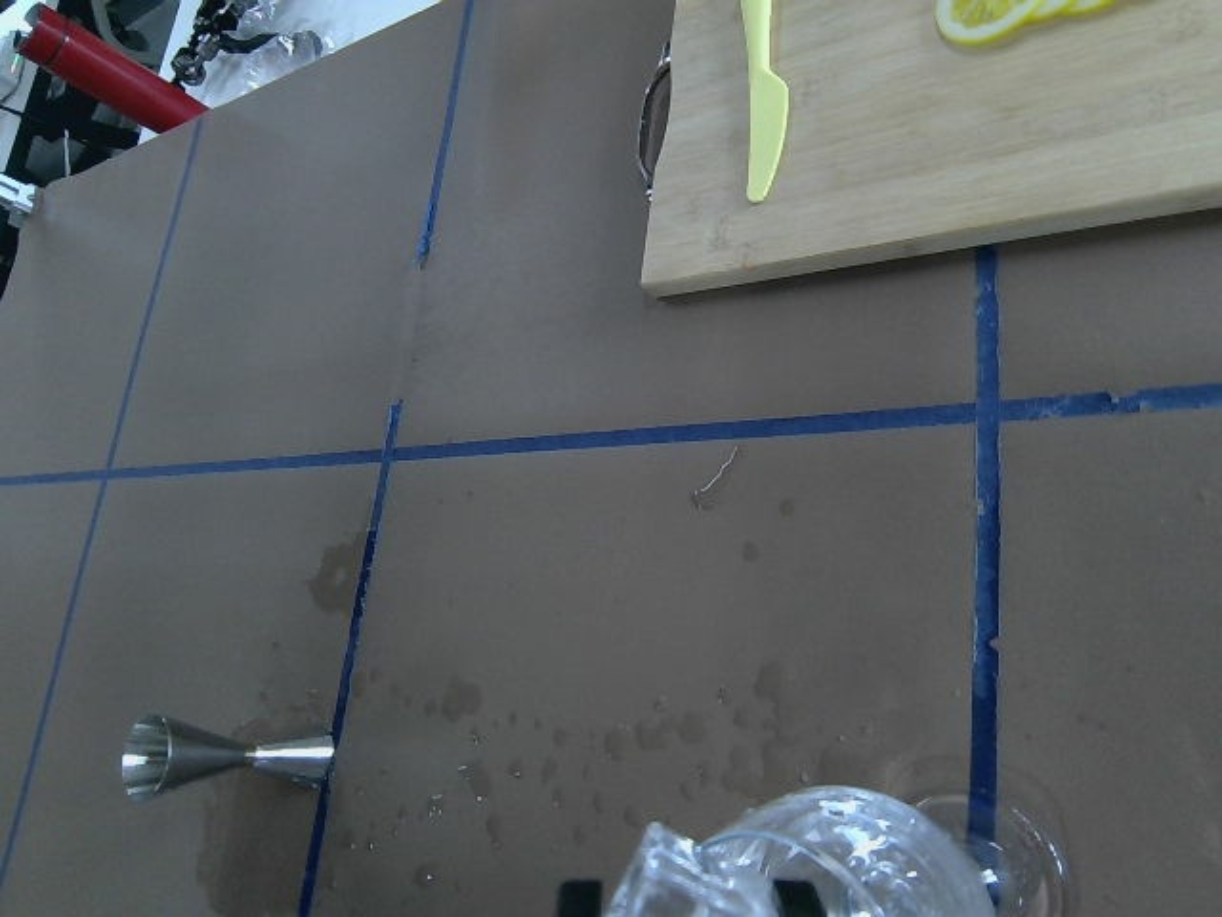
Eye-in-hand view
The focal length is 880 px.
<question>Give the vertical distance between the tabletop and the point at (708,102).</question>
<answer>18mm</answer>
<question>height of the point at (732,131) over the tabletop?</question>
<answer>18mm</answer>
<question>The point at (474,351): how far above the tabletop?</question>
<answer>0mm</answer>
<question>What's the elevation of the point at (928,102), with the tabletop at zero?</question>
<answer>17mm</answer>
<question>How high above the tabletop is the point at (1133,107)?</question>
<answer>17mm</answer>
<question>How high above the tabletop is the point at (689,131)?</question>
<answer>18mm</answer>
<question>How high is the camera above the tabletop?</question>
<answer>403mm</answer>
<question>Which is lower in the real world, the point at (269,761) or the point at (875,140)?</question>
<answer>the point at (875,140)</answer>
